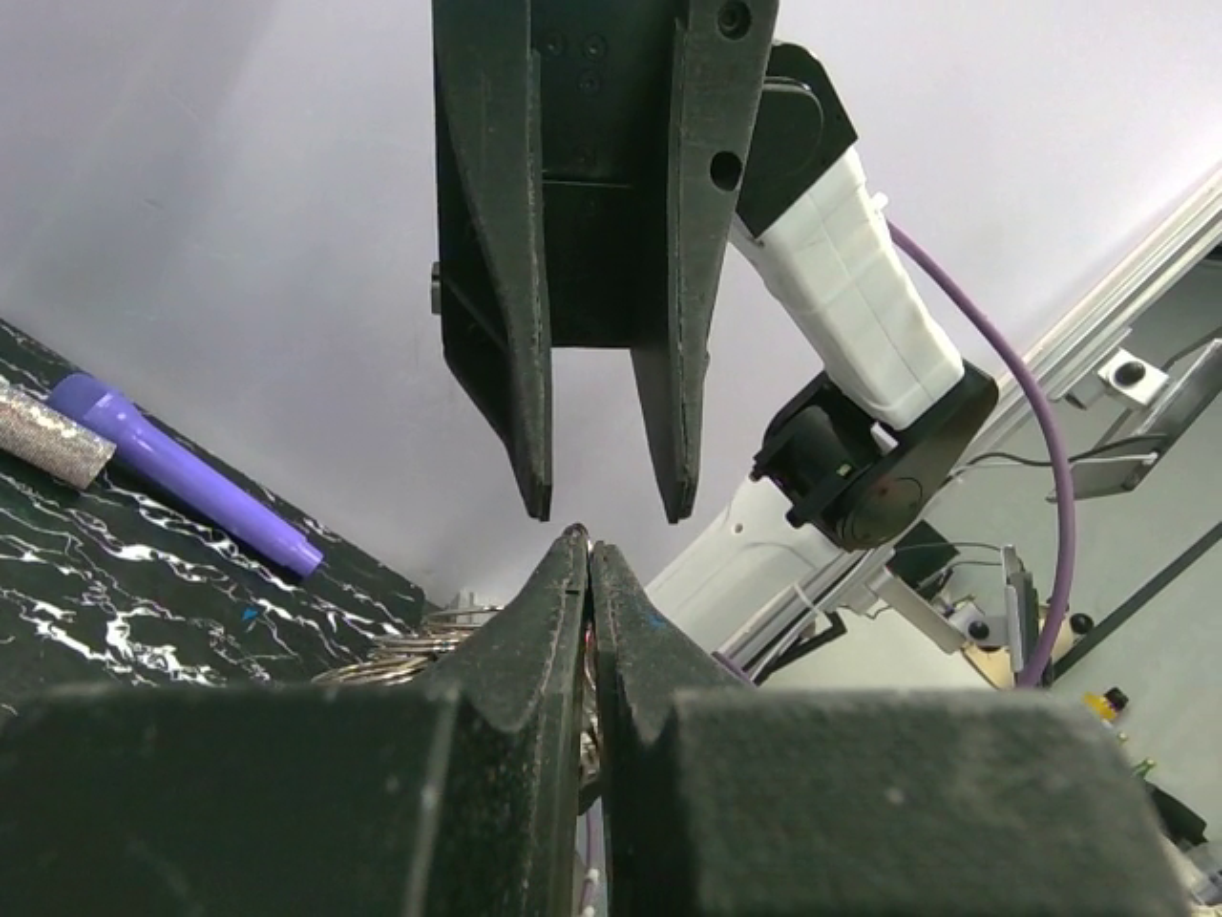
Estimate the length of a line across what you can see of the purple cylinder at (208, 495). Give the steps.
Physical span: about 23.1 cm
Endpoints: (61, 382), (308, 572)
Apparent span = sqrt((308 - 61)^2 + (572 - 382)^2) = 312 px
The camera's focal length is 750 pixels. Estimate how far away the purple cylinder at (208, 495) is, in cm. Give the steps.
Distance = focal length * physical span / apparent span = 750 * 23.1 / 312 = 55.5 cm
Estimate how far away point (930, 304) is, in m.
0.721
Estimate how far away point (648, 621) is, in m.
0.099
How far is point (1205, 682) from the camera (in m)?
2.437
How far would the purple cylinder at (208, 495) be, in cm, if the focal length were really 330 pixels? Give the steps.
Distance = focal length * physical span / apparent span = 330 * 23.1 / 312 = 24.4 cm
